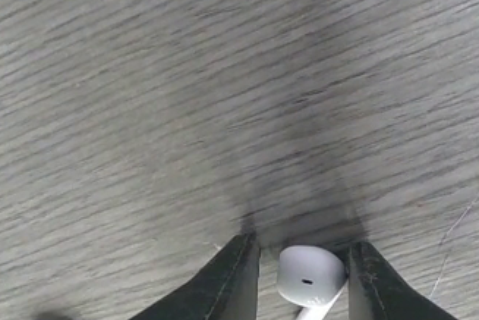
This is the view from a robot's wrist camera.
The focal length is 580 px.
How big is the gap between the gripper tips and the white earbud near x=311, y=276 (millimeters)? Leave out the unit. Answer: 6
